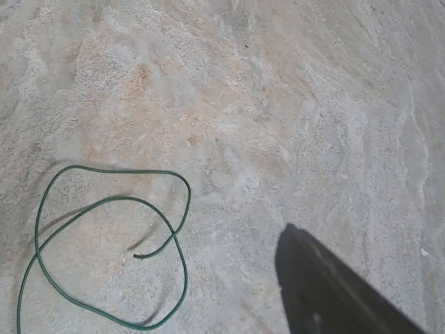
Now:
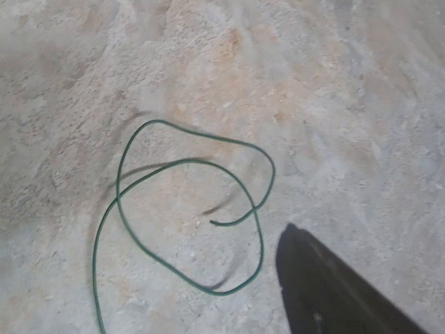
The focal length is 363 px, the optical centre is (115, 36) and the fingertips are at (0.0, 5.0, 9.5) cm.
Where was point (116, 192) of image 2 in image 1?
[35, 247]
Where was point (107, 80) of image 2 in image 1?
[21, 135]
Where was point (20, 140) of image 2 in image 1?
out of view
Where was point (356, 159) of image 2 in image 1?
[268, 166]
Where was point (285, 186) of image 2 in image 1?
[205, 205]
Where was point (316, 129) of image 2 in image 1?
[228, 145]
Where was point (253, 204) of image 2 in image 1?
[173, 229]
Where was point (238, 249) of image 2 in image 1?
[166, 277]
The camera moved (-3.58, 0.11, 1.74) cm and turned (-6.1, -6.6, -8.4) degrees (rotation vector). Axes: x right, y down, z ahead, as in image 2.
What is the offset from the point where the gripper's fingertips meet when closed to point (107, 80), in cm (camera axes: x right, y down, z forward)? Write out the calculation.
Match in image 1: (21, 135)
Lens distortion: small
Corrected for the turn = (21, 135) rotated by (6.1, 6.6, 8.4) degrees = (56, 82)
Parallax in x = 56 - 107 = -51 px
Pixels from centre = 56 - 115 = -59 px
Depth = (focal length * move right - pixels from centre * move ahead) / parallax = (363 * (-3.58) - (-59) * 1.74) / (-51) = (-1299.54 - (-102.66)) / (-51) = -1196.88 / (-51) = 23.5 cm
Right of the camera = (x - centre x) * depth / focal length = (107 - 115) * 23.5 / 363 = -0.5 cm
Down from the camera = (y - centre y) * depth / focal length = (80 - 36) * 23.5 / 363 = 2.8 cm
Offset = (right, down, depth) - fingertips = (-0.5, 2.8, 23.5) - (0.0, 5.0, 9.5) = (-0.5, -2.2, 14.0) cm
Is that point where the fingertips would close? no
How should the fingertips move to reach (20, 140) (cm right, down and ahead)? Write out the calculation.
Match in image 1: out of view, so can't triangulate
Depth: about 21.1 cm
Right of the camera: about -5.5 cm
Down from the camera: about 5.7 cm
Offset = (right, down, depth) - fingertips = (-5.5, 5.7, 21.1) - (0.0, 5.0, 9.5) = (-5.5, 0.7, 11.6) cm
Is that point where the fingertips would close? no
